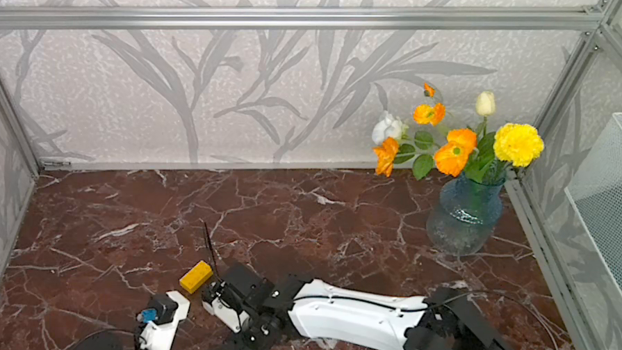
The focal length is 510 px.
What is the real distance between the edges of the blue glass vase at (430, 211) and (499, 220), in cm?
12.8
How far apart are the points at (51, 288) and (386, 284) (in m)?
0.673
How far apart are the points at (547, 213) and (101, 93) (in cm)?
105.0
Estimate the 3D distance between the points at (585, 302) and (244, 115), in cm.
82.3
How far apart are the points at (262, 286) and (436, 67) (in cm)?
64.1
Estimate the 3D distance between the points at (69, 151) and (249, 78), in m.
0.479
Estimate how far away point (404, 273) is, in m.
1.044
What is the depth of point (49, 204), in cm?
116.6
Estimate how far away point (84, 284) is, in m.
1.035
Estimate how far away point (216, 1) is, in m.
0.960
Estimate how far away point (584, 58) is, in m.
1.011
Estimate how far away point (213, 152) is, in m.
1.249
